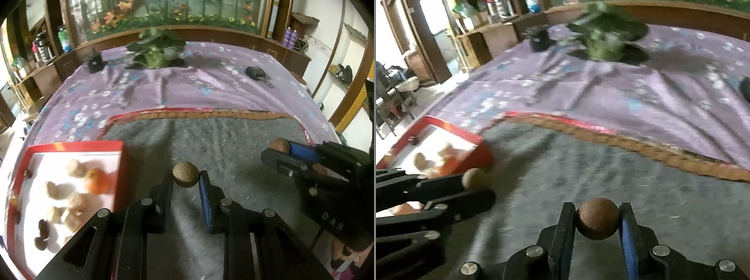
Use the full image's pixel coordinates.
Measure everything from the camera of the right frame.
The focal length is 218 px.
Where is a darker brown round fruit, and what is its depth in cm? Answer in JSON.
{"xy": [597, 217], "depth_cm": 10.5}
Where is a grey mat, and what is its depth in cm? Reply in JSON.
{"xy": [644, 179], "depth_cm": 19.5}
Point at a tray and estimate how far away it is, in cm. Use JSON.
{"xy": [483, 148], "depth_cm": 23.5}
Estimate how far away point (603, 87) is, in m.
0.321
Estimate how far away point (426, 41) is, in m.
2.432
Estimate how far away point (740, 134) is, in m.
0.216
